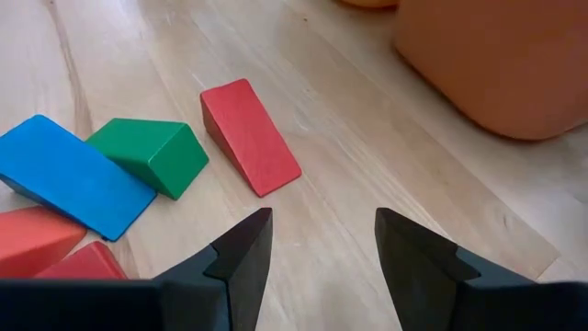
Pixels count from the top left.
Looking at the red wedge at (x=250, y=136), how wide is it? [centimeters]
3 cm
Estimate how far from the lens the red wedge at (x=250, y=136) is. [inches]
6 in
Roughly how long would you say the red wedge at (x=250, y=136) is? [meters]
0.06 m
